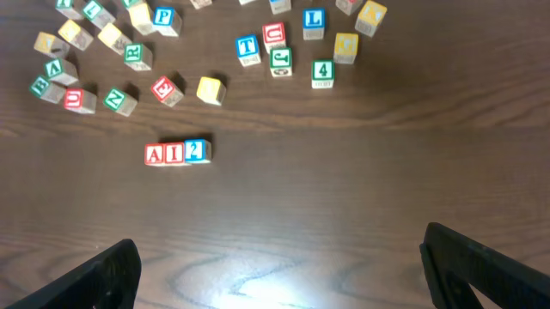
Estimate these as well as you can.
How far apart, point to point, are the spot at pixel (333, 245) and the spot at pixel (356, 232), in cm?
3.6 cm
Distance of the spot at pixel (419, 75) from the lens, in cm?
39.5 cm
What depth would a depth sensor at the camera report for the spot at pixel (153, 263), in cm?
40.8 cm
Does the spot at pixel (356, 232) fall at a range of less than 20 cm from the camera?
No
